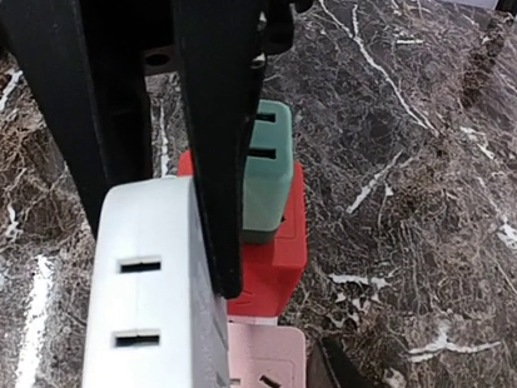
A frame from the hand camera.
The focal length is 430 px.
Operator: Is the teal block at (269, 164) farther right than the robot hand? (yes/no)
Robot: yes
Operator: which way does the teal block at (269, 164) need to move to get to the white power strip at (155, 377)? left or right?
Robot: left
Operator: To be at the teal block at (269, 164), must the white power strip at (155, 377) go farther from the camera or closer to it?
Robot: farther
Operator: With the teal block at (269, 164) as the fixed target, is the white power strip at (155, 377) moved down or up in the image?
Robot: up
